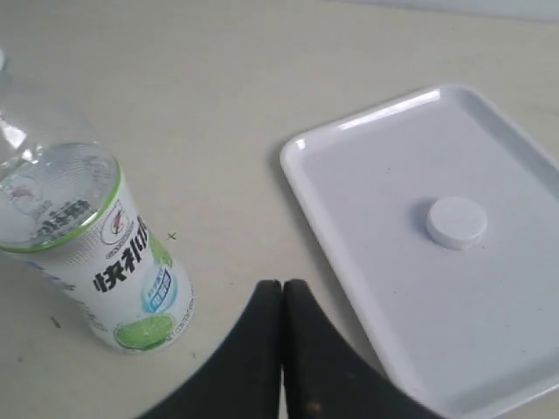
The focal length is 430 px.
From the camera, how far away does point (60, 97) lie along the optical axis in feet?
1.726

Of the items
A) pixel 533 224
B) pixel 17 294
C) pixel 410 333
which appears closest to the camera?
pixel 410 333

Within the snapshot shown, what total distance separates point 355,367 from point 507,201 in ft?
1.042

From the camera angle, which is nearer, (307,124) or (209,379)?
(209,379)

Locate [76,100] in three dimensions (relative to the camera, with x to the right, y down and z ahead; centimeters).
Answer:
(-24.0, -10.9, 51.6)

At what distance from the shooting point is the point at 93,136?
0.469m

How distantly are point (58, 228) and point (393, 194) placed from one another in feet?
0.850

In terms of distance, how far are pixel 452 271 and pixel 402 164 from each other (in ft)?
0.355

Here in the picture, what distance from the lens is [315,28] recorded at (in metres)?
0.546

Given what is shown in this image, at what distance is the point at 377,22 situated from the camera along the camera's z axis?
53.3 centimetres

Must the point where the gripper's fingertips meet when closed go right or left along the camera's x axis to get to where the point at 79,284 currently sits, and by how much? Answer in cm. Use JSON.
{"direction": "left", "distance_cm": 10.4}

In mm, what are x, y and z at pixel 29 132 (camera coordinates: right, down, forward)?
(-106, -26, 184)

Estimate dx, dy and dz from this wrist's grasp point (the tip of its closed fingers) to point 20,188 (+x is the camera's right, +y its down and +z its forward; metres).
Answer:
(-0.109, -0.036, 0.061)

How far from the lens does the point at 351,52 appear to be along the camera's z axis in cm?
50.1

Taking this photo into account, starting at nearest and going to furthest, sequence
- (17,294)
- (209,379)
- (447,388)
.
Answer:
(209,379), (447,388), (17,294)

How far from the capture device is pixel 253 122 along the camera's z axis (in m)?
0.449

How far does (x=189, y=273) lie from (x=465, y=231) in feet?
0.704

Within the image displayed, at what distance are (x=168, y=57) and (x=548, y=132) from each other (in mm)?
431

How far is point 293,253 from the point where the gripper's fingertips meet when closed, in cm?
22.4

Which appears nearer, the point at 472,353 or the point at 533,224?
the point at 472,353

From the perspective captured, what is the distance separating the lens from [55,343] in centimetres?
32.2

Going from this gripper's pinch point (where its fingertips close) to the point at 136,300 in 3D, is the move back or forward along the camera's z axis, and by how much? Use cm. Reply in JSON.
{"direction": "forward", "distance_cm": 13.6}

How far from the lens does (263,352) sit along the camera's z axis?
0.264 ft

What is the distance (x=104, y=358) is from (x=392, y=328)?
0.204m

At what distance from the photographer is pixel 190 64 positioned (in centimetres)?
53.4

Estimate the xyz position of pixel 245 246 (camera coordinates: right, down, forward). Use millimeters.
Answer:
(-27, 45, 354)
